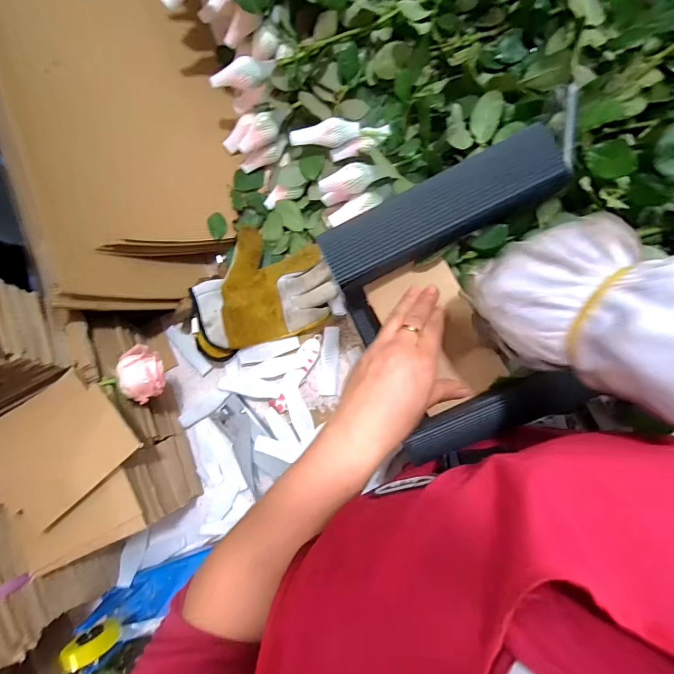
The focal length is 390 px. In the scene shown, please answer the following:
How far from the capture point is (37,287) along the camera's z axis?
0.378 m

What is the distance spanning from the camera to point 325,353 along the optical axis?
1.726 feet

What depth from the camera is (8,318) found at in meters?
0.357

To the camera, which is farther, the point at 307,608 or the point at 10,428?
the point at 10,428

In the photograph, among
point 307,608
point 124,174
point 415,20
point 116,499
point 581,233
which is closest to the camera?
point 307,608

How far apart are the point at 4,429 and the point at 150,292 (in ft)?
0.703

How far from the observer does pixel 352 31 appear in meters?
0.473

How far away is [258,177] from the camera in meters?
0.565

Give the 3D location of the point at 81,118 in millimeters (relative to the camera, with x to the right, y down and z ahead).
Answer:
(-319, -271, 469)

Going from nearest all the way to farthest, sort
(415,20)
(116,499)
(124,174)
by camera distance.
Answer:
(116,499)
(415,20)
(124,174)

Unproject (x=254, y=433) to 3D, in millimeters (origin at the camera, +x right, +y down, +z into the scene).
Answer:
(-113, 130, 518)

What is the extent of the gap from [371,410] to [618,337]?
0.523 feet

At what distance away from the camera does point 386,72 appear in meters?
0.490

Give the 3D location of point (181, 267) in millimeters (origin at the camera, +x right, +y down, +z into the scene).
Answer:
(-218, -96, 531)

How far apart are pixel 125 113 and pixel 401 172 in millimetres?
386

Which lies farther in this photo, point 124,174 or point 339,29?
point 124,174

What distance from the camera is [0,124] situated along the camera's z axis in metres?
0.395

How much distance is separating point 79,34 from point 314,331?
0.496 meters

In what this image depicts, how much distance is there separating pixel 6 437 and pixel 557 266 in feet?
1.750

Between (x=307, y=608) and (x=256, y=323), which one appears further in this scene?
(x=256, y=323)

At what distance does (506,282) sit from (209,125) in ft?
1.855

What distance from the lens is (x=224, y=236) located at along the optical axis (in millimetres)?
523

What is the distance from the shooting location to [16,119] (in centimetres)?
40.8
